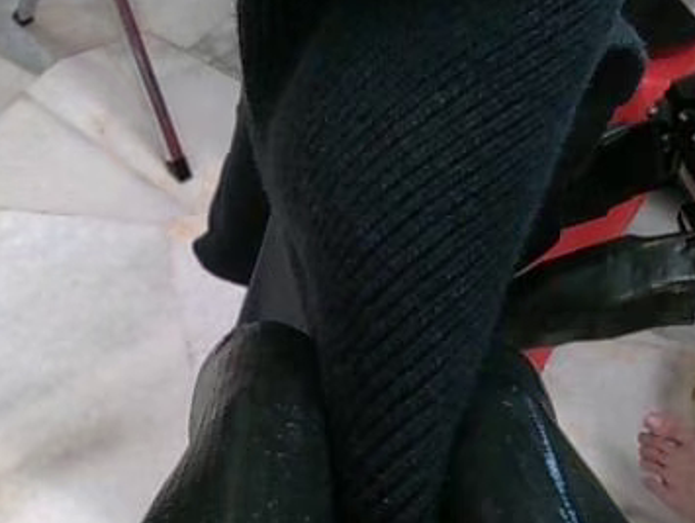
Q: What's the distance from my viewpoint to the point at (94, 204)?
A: around 100.5 centimeters
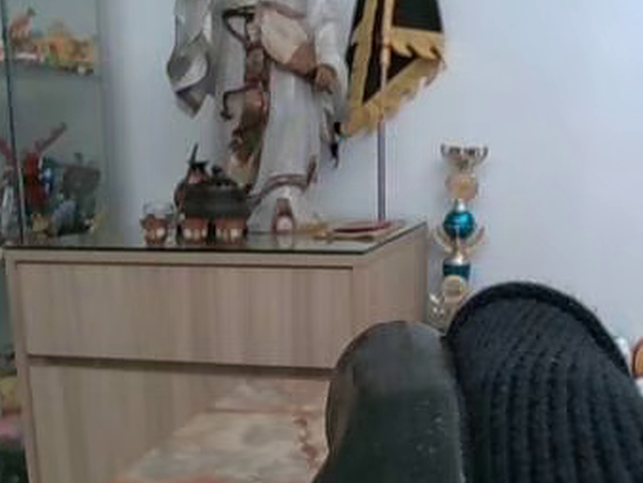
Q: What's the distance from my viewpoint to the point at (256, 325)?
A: around 109.3 centimeters
